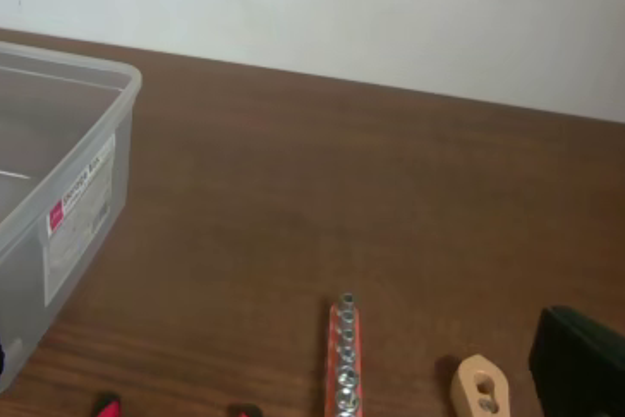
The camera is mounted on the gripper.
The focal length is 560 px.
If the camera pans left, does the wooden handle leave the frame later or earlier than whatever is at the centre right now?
earlier
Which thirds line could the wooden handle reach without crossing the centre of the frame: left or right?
right
